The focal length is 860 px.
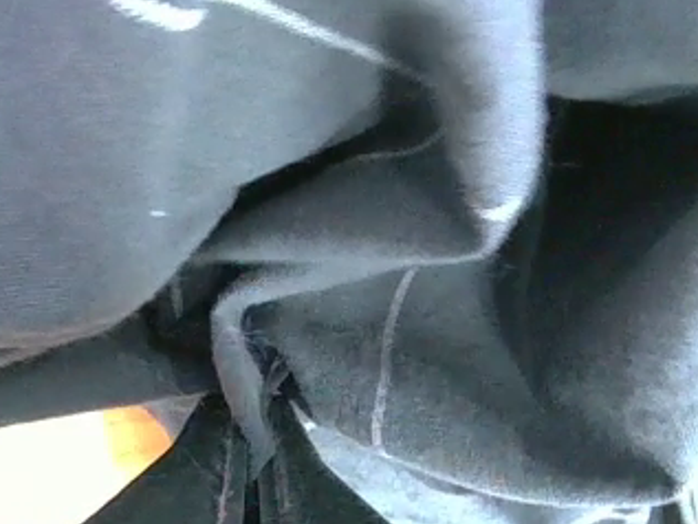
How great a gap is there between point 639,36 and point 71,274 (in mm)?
58

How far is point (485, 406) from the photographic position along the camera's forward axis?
0.389 ft

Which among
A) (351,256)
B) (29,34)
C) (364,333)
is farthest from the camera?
(364,333)

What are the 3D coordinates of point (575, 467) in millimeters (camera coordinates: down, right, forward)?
(27, 29, 114)

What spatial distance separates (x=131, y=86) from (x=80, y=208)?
0.012 metres

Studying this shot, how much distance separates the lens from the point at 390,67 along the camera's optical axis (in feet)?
0.271

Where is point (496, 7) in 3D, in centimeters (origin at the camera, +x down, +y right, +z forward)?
(-2.1, 1.2, 7.5)

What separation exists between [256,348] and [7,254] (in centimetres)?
4.8

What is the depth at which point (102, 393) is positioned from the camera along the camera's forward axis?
0.119 metres

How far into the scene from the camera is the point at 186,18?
0.232ft

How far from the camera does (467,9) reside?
0.074 metres

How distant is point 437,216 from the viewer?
0.094 metres

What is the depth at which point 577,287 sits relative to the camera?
113 millimetres

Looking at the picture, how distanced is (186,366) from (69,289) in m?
0.044

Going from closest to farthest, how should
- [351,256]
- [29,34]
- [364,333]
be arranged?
[29,34] < [351,256] < [364,333]

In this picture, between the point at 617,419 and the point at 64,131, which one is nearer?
the point at 64,131

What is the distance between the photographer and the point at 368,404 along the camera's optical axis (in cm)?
12.0

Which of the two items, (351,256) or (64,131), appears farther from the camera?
(351,256)

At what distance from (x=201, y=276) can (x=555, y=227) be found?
47mm

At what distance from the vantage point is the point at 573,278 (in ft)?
0.373

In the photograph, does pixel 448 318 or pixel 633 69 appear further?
pixel 448 318

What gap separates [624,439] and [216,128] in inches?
2.57

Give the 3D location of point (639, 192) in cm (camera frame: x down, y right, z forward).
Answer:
(-0.8, 3.4, 10.5)
